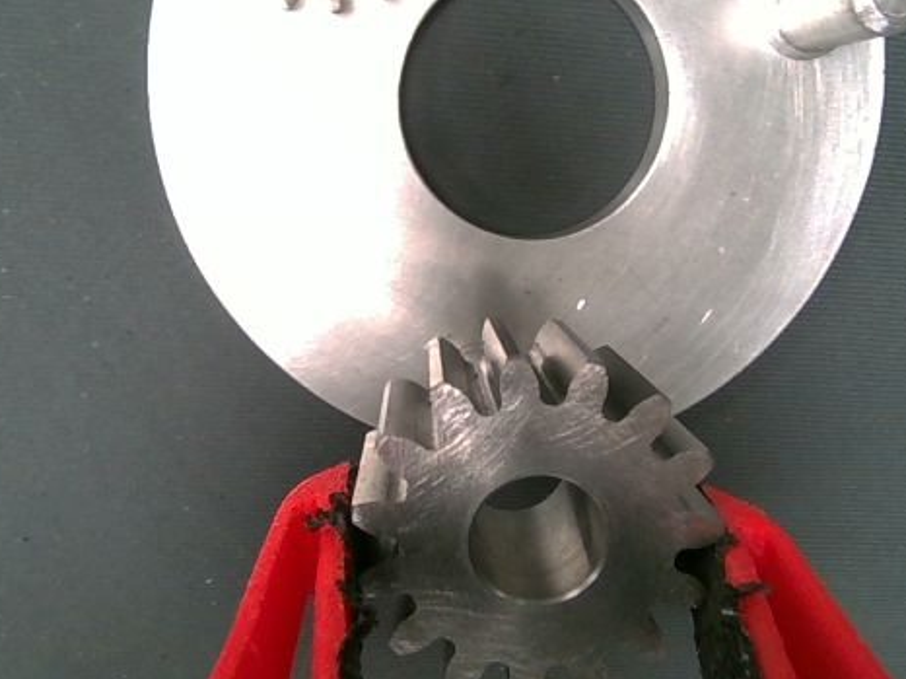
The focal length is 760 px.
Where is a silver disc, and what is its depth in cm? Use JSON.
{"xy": [313, 226], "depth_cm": 13.9}
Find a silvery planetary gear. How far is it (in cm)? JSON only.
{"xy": [568, 450], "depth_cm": 8.1}
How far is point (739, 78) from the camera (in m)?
0.142
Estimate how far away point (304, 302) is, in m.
0.142
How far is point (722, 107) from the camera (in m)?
0.143
